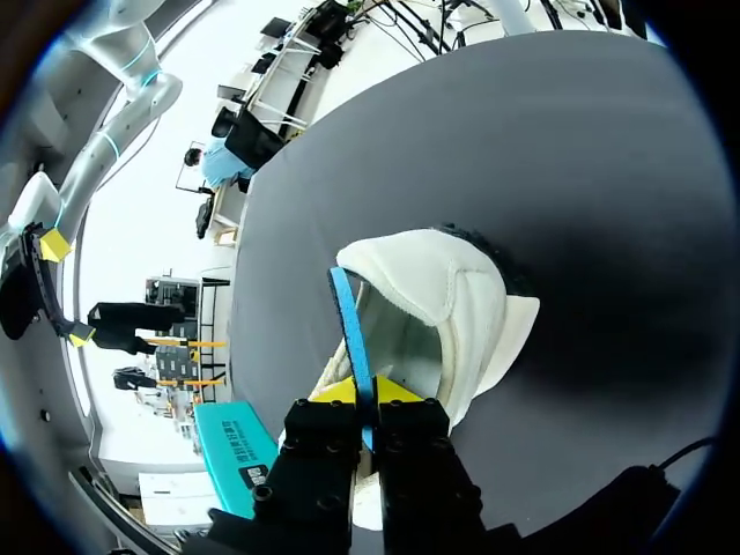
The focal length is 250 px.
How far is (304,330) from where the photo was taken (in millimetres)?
341

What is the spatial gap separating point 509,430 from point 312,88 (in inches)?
153.62

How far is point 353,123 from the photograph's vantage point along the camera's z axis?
1.047 feet

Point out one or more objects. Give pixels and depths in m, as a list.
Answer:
- shoe (445, 290): 0.099 m
- thin blue insole (349, 335): 0.102 m

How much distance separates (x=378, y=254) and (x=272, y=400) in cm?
44.9

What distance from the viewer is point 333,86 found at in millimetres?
2124

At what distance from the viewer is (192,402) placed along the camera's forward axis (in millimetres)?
2079

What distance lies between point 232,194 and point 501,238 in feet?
8.617

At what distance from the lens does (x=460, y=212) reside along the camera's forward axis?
0.186 meters

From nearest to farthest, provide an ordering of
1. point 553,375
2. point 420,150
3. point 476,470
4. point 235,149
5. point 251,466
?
point 553,375, point 476,470, point 420,150, point 251,466, point 235,149

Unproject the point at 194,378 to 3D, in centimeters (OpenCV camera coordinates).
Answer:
(-192.0, 105.6, 206.1)

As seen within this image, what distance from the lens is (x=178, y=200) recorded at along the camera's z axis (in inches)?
81.61

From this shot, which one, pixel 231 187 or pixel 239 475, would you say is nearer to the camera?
pixel 239 475

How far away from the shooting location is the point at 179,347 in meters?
1.986

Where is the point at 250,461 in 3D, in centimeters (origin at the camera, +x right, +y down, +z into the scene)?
(-22.3, 33.8, 33.1)

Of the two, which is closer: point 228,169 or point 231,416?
point 231,416

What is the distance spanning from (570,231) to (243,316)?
0.681 metres

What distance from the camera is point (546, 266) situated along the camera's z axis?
133mm
